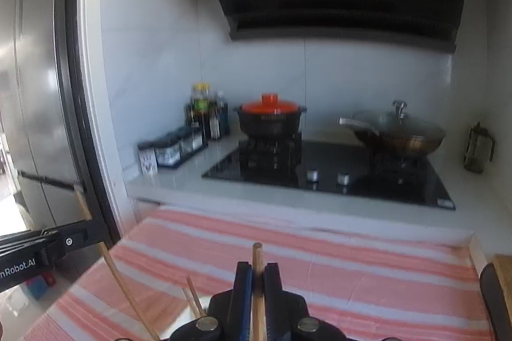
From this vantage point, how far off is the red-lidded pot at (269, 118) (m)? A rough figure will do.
0.83 meters.
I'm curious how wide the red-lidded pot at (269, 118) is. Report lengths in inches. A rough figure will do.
8 inches.
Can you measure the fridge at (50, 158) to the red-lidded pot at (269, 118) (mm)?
877 millimeters.
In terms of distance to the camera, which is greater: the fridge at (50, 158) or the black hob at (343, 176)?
The fridge.
